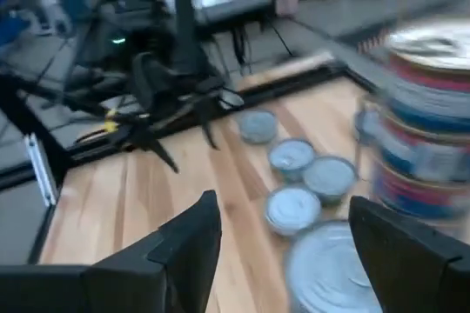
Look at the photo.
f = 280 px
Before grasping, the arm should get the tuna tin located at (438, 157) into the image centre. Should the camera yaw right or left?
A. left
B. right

B. right

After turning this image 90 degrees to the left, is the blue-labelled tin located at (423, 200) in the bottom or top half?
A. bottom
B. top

B. top

